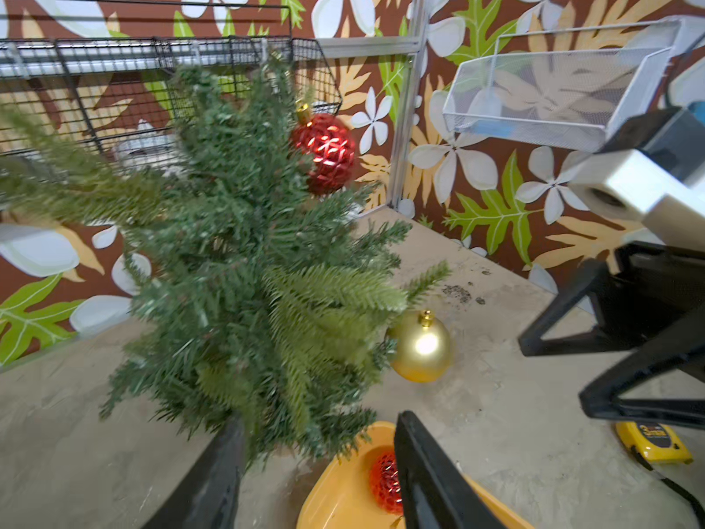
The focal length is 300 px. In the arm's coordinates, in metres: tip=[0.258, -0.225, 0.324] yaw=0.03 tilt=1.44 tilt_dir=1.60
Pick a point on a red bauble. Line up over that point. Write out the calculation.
Red bauble: pixel (321, 136)
Spot straight below the gripper: below the picture
Offset right in the picture ~ 0.000 m
Offset up in the picture ~ 0.161 m
Picture right, in the arm's axes = (cos(yaw), sin(yaw)) = (cos(0.03), sin(0.03)) = (1.000, 0.030)
Picture up, in the arm's axes = (-sin(yaw), cos(yaw)) = (-0.030, 1.000)
Move = offset right * picture right + offset up * picture up = 0.000 * (1.000, 0.030) + 0.161 * (-0.030, 1.000) = (-0.005, 0.161) m
Target = tip + move = (0.258, -0.225) + (-0.005, 0.161) = (0.253, -0.064) m
Length of the move = sqrt((-0.005)**2 + 0.161**2) = 0.161 m
Already lined up (within 0.02 m)? 0.161 >= 0.02, so no
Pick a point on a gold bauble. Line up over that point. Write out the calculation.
Gold bauble: pixel (421, 360)
Spot straight below the gripper: below the picture
Offset right in the picture ~ 0.082 m
Offset up in the picture ~ 0.107 m
Picture right, in the arm's axes = (cos(yaw), sin(yaw)) = (cos(0.03), sin(0.03)) = (1.000, 0.030)
Picture up, in the arm's axes = (-sin(yaw), cos(yaw)) = (-0.030, 1.000)
Move = offset right * picture right + offset up * picture up = 0.082 * (1.000, 0.030) + 0.107 * (-0.030, 1.000) = (0.079, 0.109) m
Target = tip + move = (0.258, -0.225) + (0.079, 0.109) = (0.337, -0.116) m
Length of the move = sqrt(0.079**2 + 0.109**2) = 0.135 m
Already lined up (within 0.02 m)? 0.135 >= 0.02, so no
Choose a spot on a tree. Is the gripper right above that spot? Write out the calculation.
Tree: pixel (269, 300)
Spot straight below the gripper: below the picture
Offset right in the picture ~ -0.037 m
Offset up in the picture ~ 0.107 m
Picture right, in the arm's axes = (cos(yaw), sin(yaw)) = (cos(0.03), sin(0.03)) = (1.000, 0.030)
Picture up, in the arm's axes = (-sin(yaw), cos(yaw)) = (-0.030, 1.000)
Move = offset right * picture right + offset up * picture up = -0.037 * (1.000, 0.030) + 0.107 * (-0.030, 1.000) = (-0.040, 0.106) m
Target = tip + move = (0.258, -0.225) + (-0.040, 0.106) = (0.218, -0.119) m
Length of the move = sqrt((-0.040)**2 + 0.106**2) = 0.113 m
Lined up (within 0.02 m)? 0.113 >= 0.02, so no
